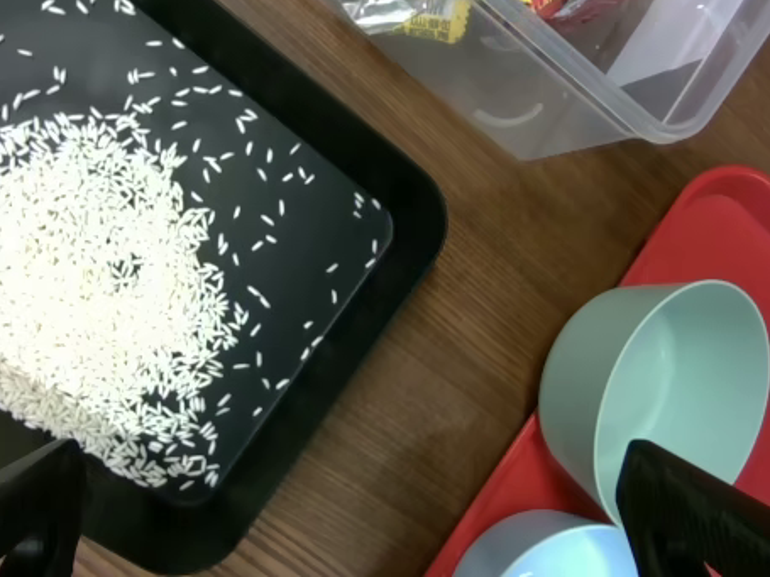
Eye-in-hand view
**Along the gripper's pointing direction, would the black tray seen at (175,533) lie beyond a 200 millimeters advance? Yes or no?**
no

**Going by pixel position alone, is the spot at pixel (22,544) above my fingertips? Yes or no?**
no

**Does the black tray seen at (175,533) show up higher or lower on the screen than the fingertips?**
lower

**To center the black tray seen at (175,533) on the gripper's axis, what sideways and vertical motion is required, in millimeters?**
left 74 millimeters / down 121 millimeters

